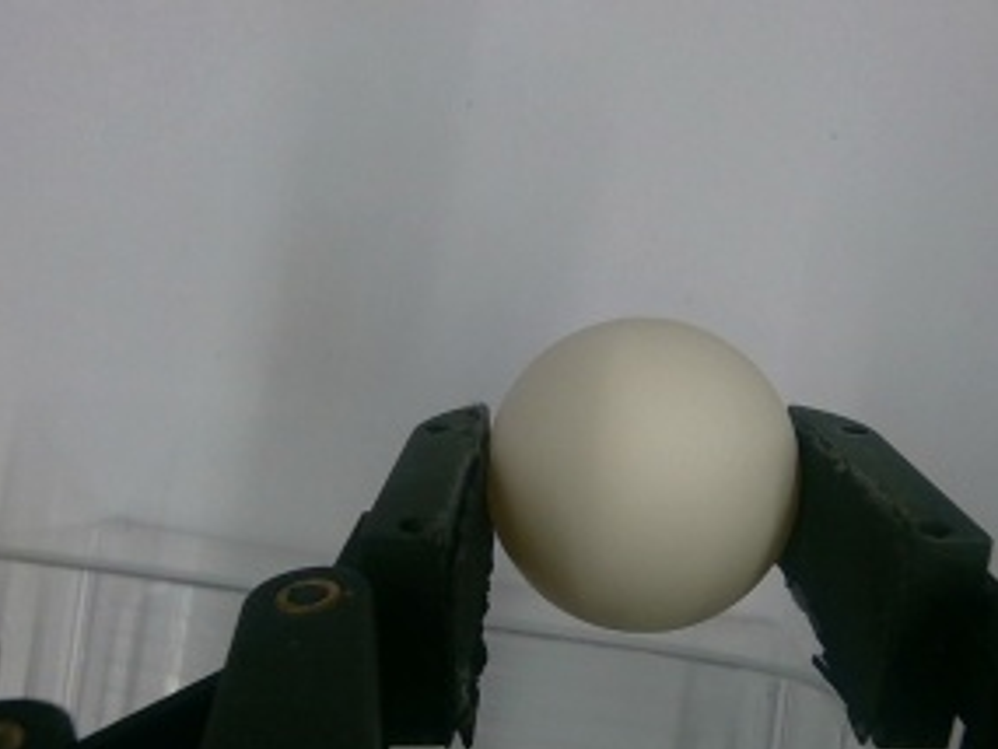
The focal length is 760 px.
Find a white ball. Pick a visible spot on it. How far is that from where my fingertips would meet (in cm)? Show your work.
Where the fingertips would meet: at (635, 470), depth: about 11.4 cm
White ball: at (639, 446), depth: about 7.7 cm
Forward = object depth - fingertip depth = 7.7 - 11.4 = -3.7 cm
Right of the fingertips: about -0.3 cm
Down from the fingertips: about -0.5 cm
Total distance = sqrt(forward^2 + right^2 + down^2) = sqrt((-3.7)^2 + (-0.3)^2 + (-0.5)^2) = 3.7 cm
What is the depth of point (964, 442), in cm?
25.0
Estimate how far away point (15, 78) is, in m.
0.297
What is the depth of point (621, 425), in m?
0.078
